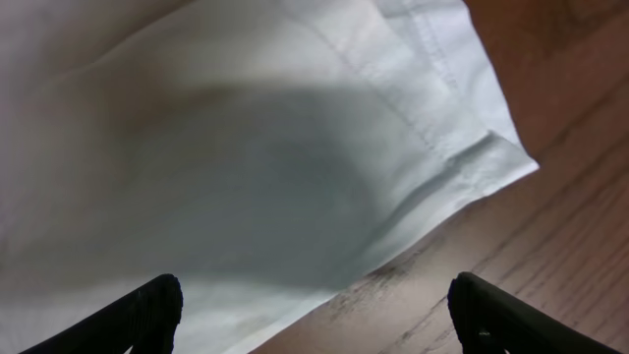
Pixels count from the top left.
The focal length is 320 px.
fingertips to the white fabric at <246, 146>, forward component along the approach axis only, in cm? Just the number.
4.8
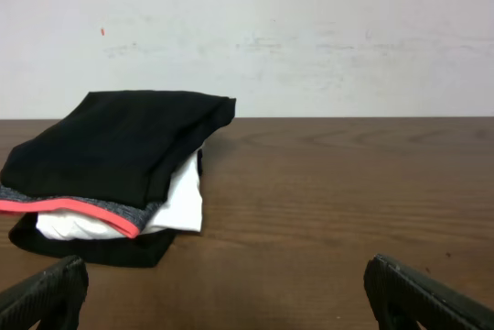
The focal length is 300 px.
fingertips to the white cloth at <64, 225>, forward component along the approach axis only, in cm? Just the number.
16.5
